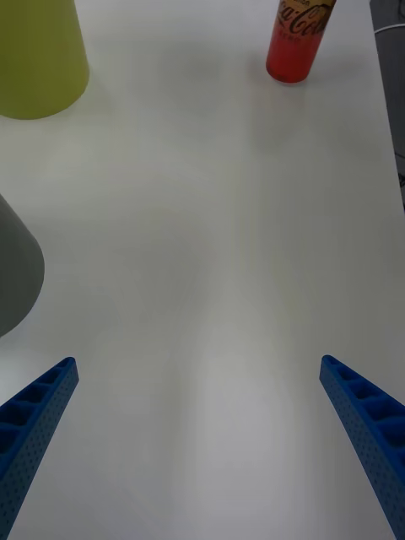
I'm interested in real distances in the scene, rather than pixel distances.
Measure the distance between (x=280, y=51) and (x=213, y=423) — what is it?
0.466 metres

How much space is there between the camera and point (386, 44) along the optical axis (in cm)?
160.5

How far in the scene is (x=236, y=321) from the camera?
0.364 metres

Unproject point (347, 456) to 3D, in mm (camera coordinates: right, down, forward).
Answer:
(142, 180, 320)

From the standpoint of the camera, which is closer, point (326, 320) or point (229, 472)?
point (229, 472)

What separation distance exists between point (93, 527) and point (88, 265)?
0.259 m

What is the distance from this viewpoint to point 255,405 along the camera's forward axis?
1.106 feet

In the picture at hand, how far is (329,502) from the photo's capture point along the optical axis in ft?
1.009

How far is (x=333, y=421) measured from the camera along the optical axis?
33.1 cm

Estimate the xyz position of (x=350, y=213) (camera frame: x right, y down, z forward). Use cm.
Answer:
(18.4, -7.2, 40.6)

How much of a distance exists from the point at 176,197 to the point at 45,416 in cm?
32.5

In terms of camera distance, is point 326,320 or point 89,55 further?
point 89,55

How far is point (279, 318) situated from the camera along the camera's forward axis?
364 mm

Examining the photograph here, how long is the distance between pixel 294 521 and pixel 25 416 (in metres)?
0.292

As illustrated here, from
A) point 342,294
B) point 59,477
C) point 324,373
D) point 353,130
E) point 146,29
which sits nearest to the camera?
point 324,373

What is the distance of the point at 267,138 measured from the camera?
0.444m

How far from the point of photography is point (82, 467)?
12.54 inches

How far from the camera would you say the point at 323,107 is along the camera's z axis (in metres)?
0.461

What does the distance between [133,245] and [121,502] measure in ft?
0.858

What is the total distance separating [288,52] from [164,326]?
15.12 inches

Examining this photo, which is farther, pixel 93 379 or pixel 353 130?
pixel 353 130

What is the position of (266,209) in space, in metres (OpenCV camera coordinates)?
(0.080, -0.076, 0.408)

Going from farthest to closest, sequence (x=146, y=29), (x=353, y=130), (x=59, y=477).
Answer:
(x=146, y=29) → (x=353, y=130) → (x=59, y=477)
